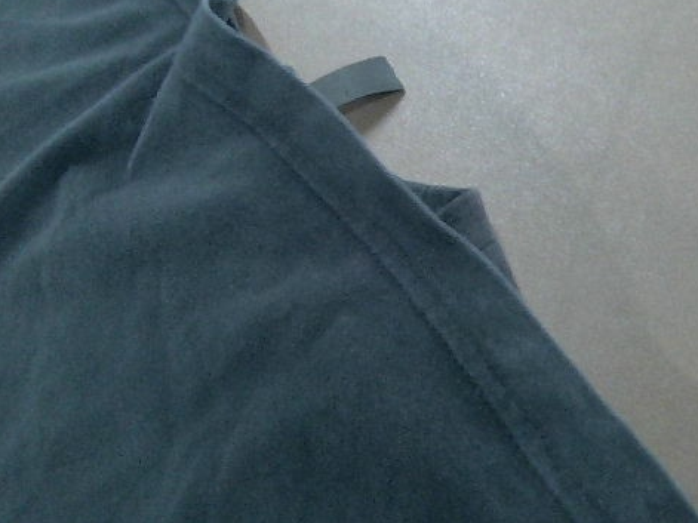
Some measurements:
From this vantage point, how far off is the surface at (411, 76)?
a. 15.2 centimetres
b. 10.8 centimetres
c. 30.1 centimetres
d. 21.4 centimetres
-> d. 21.4 centimetres
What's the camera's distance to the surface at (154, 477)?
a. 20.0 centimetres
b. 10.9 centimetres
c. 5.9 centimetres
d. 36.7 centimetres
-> a. 20.0 centimetres
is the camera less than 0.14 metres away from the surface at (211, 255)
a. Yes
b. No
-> b. No
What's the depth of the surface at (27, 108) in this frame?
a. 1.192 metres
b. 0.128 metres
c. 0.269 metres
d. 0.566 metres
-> c. 0.269 metres
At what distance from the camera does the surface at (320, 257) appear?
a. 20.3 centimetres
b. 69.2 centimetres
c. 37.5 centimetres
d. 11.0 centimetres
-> a. 20.3 centimetres
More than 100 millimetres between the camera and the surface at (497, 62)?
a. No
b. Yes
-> b. Yes
